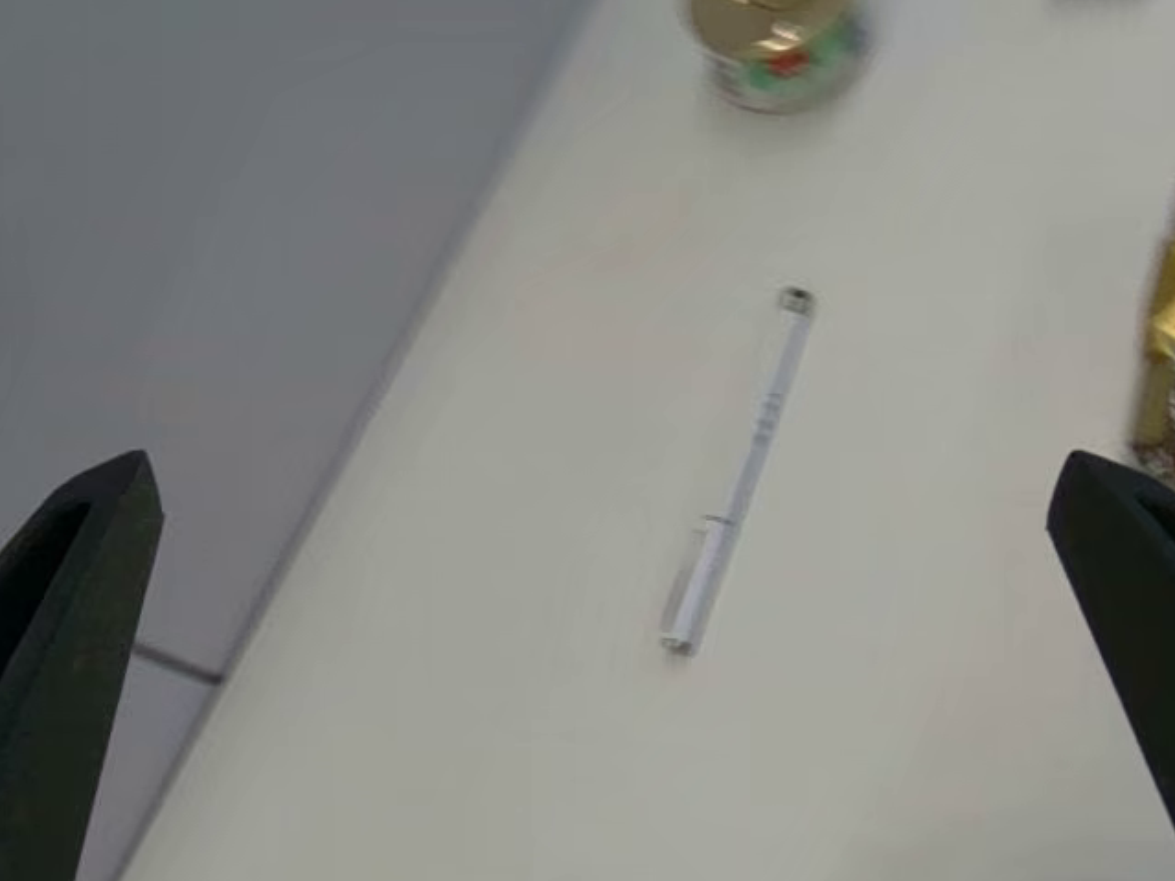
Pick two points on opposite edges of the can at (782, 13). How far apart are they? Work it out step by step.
Real span ≈ 6.5 cm
Opposite edges: (684, 18), (861, 10)
Span in pixels = √((861 - 684)² + (18 - 10)²) = 177 px
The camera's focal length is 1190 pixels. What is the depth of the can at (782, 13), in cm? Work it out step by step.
Depth = focal length · real span / span in pixels = 1190 · 6.5 / 177 = 43.7 cm
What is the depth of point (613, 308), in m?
0.463
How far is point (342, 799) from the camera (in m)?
0.434
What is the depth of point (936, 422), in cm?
39.6
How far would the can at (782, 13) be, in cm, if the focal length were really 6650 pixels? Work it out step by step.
Depth = focal length · real span / span in pixels = 6650 · 6.5 / 177 = 244.2 cm
